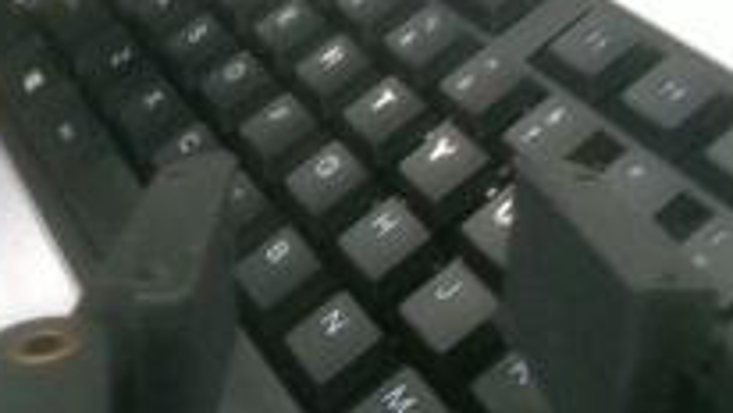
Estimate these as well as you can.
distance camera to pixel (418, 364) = 14 centimetres.
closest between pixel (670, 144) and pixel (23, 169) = Pixel (670, 144).
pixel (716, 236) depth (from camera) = 13 centimetres.
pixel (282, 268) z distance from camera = 15 centimetres.
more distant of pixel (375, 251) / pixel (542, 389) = Pixel (375, 251).
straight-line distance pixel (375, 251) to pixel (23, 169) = 10 centimetres.
